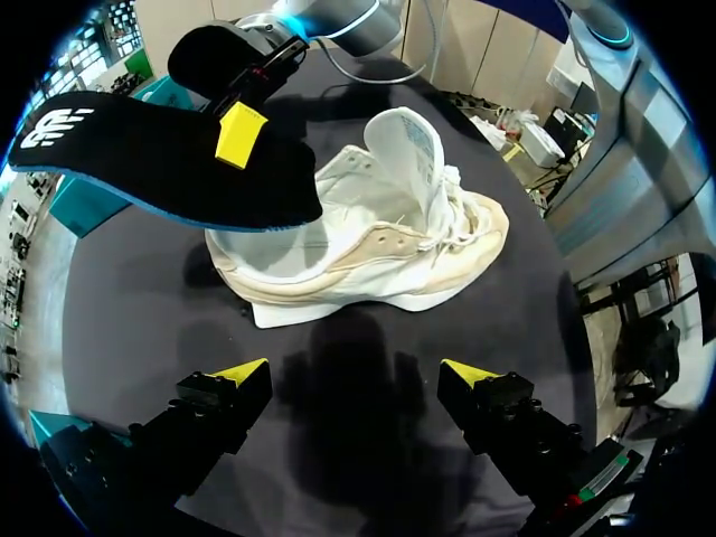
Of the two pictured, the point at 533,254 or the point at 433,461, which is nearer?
the point at 433,461

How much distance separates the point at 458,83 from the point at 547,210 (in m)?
1.882

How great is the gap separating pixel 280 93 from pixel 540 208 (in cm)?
106.2

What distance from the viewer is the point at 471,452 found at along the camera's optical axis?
0.568 feet

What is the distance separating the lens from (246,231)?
109 millimetres

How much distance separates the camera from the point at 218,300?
0.227m

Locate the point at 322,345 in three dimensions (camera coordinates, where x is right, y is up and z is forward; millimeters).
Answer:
(-31, -68, 216)

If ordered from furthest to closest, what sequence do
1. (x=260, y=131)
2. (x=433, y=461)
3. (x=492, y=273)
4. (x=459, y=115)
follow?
(x=459, y=115) → (x=492, y=273) → (x=433, y=461) → (x=260, y=131)

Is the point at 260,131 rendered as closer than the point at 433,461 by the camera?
Yes

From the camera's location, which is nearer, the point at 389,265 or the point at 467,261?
the point at 389,265

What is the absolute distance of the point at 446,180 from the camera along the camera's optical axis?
0.168 meters

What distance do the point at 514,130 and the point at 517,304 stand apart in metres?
2.221

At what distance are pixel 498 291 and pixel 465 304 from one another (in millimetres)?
50

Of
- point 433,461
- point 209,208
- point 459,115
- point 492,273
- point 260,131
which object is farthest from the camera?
point 459,115

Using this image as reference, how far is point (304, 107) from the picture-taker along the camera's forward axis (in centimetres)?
37.1

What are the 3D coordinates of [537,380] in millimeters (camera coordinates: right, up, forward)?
(217, -128, 199)

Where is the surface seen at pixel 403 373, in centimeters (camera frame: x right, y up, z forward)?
(4.5, -9.4, 20.8)

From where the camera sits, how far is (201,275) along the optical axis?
0.237m

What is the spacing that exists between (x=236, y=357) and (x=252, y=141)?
0.195 meters

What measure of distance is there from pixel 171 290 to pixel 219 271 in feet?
0.514

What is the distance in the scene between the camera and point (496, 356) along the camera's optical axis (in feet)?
0.698

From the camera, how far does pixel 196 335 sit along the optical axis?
0.692ft

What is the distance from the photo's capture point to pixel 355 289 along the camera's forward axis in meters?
0.168
